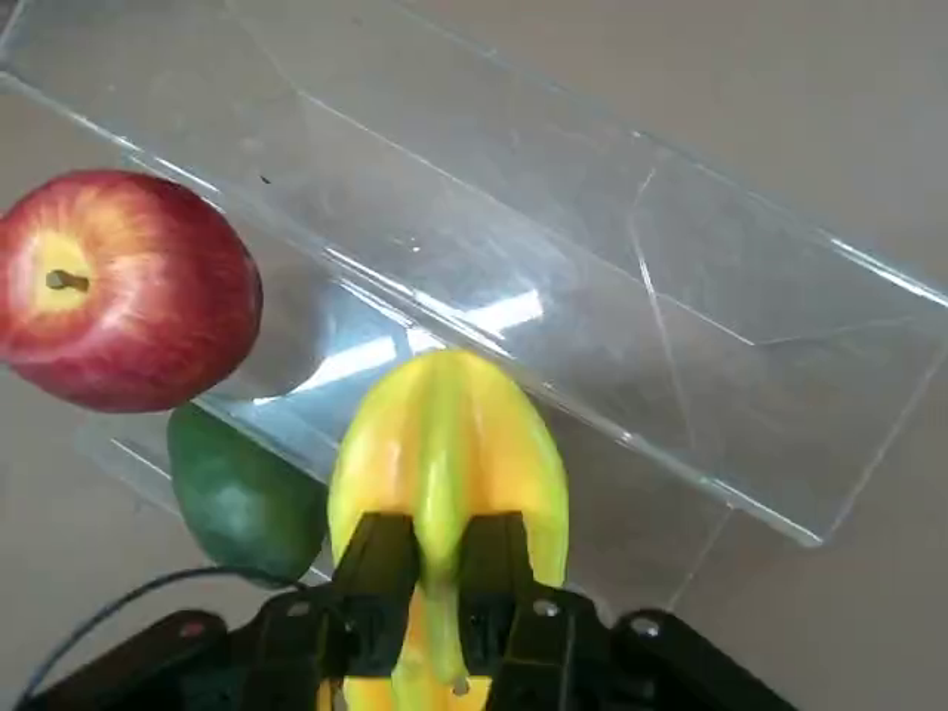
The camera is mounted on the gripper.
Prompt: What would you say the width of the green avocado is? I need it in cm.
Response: approximately 5.0 cm

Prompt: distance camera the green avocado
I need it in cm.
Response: approximately 24.0 cm

